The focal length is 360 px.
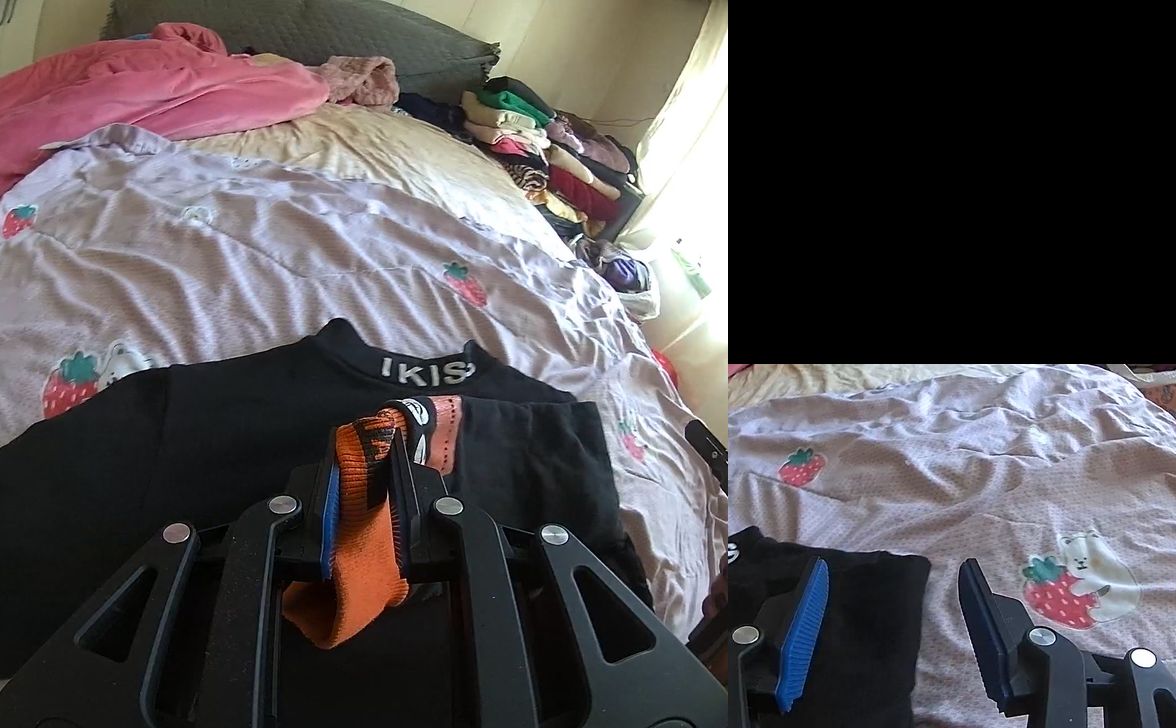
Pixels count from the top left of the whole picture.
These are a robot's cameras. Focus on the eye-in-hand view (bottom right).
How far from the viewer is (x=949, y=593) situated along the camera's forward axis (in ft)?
0.86

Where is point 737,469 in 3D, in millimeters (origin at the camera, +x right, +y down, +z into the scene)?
(-257, -84, 364)

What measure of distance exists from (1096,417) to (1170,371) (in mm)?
967

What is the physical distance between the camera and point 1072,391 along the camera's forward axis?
47.3 centimetres

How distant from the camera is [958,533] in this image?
29.5 cm

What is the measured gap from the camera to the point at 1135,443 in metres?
0.34

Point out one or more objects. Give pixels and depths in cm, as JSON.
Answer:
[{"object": "quilt", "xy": [1070, 469], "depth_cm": 33.0}, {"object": "shirt", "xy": [849, 621], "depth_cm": 22.6}]

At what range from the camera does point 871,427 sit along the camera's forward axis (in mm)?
423

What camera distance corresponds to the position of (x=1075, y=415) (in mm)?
414

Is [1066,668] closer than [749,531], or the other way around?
[1066,668]

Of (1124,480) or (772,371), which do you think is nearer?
(1124,480)

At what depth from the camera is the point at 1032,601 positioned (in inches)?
9.96

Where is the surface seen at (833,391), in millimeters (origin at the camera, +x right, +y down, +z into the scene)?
(-209, -274, 568)

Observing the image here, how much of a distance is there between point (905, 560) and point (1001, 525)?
0.297 feet

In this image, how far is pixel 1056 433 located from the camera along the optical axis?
39.5 centimetres

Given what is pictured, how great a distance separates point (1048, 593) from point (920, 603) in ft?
0.31

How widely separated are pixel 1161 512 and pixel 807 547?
12.80 inches

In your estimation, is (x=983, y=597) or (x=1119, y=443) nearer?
(x=983, y=597)
